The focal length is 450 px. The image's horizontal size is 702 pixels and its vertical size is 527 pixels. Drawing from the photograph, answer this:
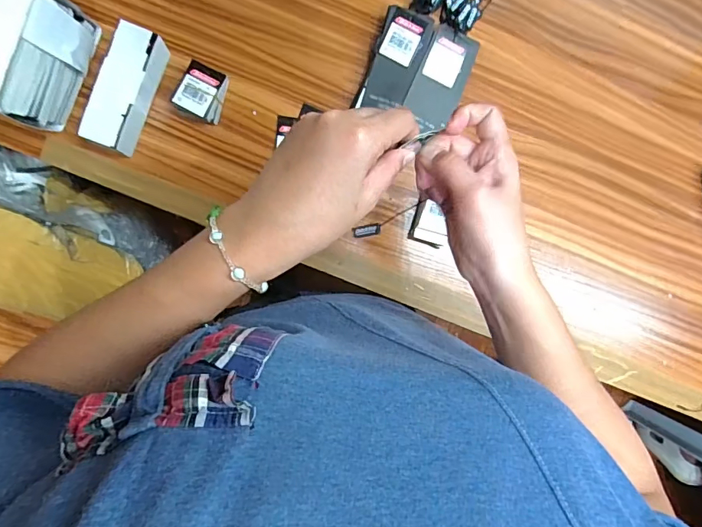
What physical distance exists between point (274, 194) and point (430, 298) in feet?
0.998

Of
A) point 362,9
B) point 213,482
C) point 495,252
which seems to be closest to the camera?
point 213,482

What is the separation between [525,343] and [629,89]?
421 mm

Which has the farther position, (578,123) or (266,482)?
(578,123)

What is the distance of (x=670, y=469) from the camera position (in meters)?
1.315

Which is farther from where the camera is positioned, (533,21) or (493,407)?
(533,21)

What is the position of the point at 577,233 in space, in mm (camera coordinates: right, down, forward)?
(277, -37, 533)

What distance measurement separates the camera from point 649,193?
0.545 m

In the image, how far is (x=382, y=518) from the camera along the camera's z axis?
174 millimetres

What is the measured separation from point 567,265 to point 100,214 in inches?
23.38

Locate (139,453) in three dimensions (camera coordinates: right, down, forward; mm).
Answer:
(-79, 72, 172)

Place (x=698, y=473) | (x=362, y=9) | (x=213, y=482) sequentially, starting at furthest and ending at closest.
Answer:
(x=698, y=473) > (x=362, y=9) > (x=213, y=482)

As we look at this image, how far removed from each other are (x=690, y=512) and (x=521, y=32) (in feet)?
5.560

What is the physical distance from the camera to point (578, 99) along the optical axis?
0.531 metres

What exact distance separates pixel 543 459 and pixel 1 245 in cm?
54.1

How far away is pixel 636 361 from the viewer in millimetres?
536

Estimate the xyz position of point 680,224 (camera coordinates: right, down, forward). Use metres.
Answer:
(0.416, -0.049, 0.545)

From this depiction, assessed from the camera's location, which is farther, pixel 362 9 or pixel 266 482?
pixel 362 9

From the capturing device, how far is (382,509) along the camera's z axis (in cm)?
17.7

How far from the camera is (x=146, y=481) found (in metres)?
0.163

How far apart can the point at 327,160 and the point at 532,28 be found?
425 millimetres

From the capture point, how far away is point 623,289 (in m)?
0.536

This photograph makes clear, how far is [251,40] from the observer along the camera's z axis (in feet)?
1.676
